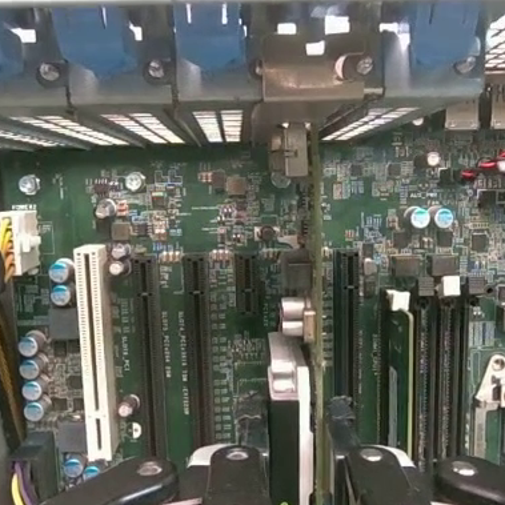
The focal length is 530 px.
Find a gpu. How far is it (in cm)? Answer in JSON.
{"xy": [292, 417], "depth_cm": 14.5}
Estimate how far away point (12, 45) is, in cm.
9.3
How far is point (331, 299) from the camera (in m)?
0.218
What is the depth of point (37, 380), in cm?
21.3
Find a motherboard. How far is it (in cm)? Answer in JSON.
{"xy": [227, 257], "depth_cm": 21.6}
